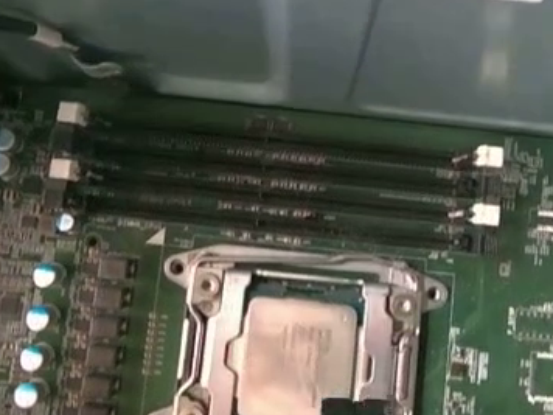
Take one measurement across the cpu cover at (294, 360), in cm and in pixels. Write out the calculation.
Actual size ≈ 8.3 cm
Opposite edges: (182, 346), (417, 376)
Size in the image = sqrt((417 - 182)^2 + (376 - 346)^2) = 237 px
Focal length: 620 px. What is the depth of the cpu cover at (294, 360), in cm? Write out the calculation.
Depth = focal length * actual size / size in the image = 620 * 8.3 / 237 = 21.7 cm
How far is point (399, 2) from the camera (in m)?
0.141
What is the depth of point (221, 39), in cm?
17.9
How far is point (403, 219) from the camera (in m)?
0.227
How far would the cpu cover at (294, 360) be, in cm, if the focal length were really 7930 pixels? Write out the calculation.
Depth = focal length * actual size / size in the image = 7930 * 8.3 / 237 = 277.7 cm
